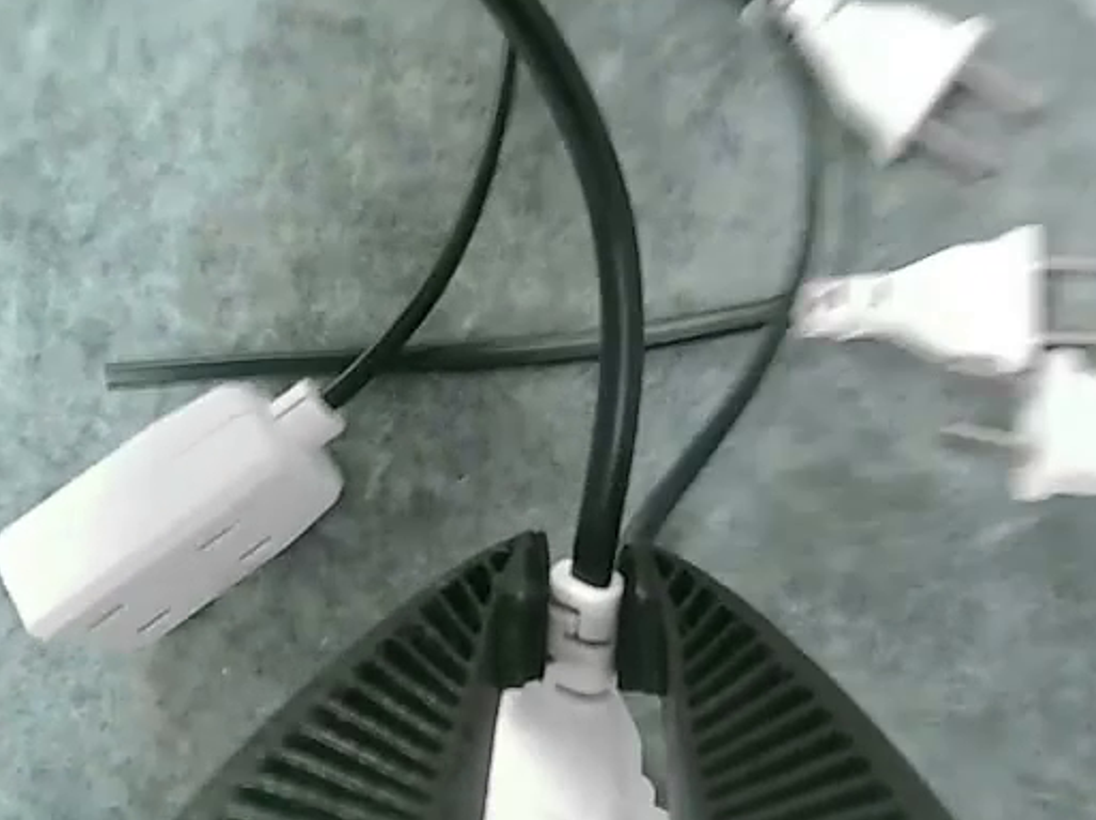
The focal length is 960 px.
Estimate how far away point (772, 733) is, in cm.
9.4
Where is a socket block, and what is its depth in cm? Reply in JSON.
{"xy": [163, 513], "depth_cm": 15.5}
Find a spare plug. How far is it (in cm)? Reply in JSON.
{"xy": [956, 302], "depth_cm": 16.1}
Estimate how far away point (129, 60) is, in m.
0.20
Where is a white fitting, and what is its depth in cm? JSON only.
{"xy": [571, 746], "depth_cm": 12.9}
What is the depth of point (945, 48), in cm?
16.5
